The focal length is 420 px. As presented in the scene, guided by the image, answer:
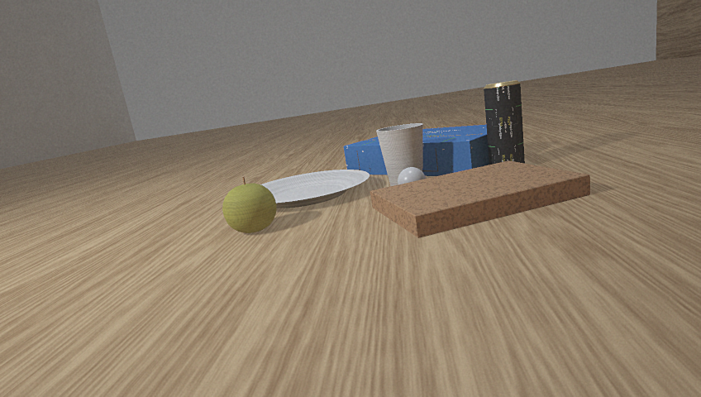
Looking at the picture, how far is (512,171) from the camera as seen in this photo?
21.39 inches

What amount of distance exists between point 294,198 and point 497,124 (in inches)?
13.22

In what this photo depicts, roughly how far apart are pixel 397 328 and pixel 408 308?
1.01 inches

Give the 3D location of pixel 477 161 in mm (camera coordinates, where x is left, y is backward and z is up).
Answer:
(-199, -660, 58)

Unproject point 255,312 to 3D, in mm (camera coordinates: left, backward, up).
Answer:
(75, -329, -89)

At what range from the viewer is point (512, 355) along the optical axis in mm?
232

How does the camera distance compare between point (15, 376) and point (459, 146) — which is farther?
point (459, 146)

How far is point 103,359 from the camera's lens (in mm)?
295

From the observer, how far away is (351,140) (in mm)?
1452

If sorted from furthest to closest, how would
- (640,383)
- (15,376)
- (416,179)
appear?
(416,179), (15,376), (640,383)

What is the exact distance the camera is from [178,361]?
27.7cm

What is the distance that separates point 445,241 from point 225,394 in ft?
0.817

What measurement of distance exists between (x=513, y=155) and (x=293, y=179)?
0.383 meters

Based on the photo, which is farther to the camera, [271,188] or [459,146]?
[271,188]

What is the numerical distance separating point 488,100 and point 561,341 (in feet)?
1.554

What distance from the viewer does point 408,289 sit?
0.327 m

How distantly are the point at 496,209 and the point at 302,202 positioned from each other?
0.283 m

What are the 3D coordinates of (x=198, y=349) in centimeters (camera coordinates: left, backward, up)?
(10.4, -28.9, -10.4)

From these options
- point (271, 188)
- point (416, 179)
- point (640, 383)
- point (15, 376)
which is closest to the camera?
point (640, 383)

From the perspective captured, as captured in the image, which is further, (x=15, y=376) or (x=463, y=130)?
(x=463, y=130)

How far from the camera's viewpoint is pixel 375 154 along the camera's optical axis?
77.4cm

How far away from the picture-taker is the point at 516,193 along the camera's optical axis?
0.452 m

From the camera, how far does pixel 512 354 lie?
0.233 m
